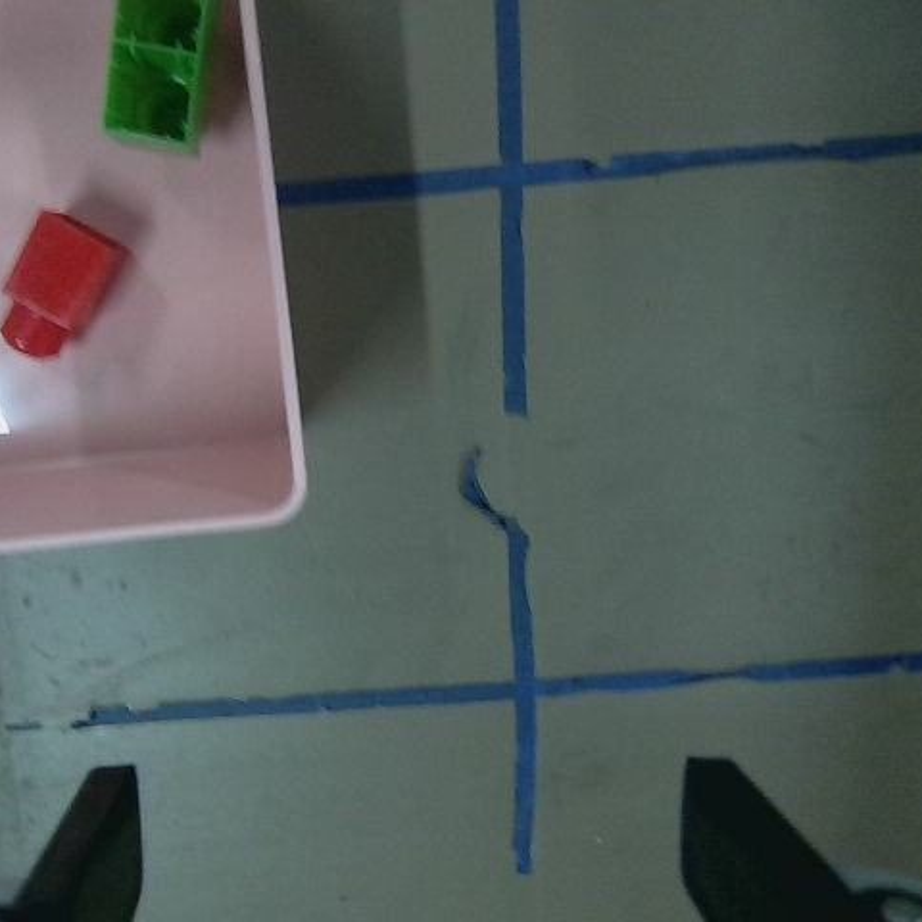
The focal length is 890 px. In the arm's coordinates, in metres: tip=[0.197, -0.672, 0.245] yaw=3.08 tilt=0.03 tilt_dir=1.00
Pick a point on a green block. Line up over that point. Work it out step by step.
Green block: at (164, 37)
Spot straight below the gripper: (375, 511)
Error right in the picture ≈ -0.079 m
Error up in the picture ≈ 0.194 m
Picture right, in the arm's axes = (cos(yaw), sin(yaw)) = (cos(3.08), sin(3.08)) = (-0.998, 0.062)
Picture up, in the arm's axes = (-sin(yaw), cos(yaw)) = (-0.062, -0.998)
Move = error right × picture right + error up × picture up = -0.079 × (-0.998, 0.062) + 0.194 × (-0.062, -0.998) = (0.067, -0.199) m
Goal = tip + move = (0.197, -0.672) + (0.067, -0.199) = (0.264, -0.871) m
Distance to move = √(0.067² + (-0.199)²) = 0.210 m
Lined up to begin with (within 0.02 m)? 0.210 ≥ 0.02, so no
